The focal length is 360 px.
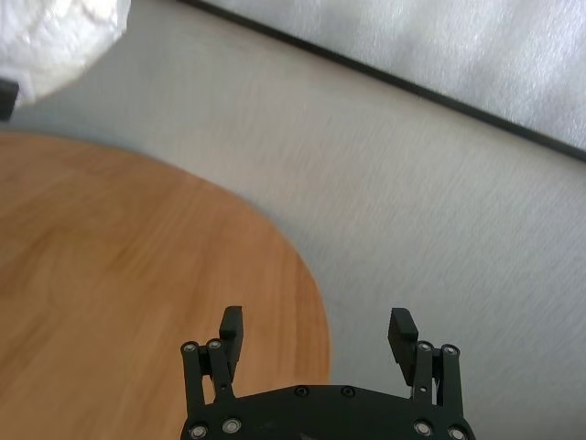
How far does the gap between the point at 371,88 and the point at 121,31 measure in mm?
378

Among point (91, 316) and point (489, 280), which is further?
point (489, 280)

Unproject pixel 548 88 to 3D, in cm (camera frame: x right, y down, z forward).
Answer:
(29.3, -15.3, 40.9)

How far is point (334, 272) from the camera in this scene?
0.60m

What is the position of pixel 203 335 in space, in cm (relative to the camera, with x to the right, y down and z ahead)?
(-8.0, 10.2, 32.4)

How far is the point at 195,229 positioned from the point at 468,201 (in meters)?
0.37

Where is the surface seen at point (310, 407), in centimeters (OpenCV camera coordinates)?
(0.5, 5.6, 10.9)

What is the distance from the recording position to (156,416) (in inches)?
9.84

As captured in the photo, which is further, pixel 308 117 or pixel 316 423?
pixel 308 117

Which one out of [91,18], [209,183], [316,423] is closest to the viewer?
[316,423]

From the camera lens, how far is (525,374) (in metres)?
0.58

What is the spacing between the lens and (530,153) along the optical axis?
0.46 m

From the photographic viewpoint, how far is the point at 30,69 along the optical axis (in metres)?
0.16

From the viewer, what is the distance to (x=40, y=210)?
1.299 ft

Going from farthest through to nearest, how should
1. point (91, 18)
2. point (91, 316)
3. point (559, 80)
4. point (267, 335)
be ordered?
point (559, 80), point (267, 335), point (91, 316), point (91, 18)

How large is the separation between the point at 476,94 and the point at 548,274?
11.08 inches

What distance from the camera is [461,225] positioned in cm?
51.8

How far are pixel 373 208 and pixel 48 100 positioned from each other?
1.923 feet

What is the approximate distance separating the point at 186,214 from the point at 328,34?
296mm

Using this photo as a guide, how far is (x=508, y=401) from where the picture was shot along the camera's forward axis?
608 millimetres

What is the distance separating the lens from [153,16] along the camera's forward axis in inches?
20.49

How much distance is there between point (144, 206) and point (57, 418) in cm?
28.6

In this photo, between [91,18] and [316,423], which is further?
[91,18]
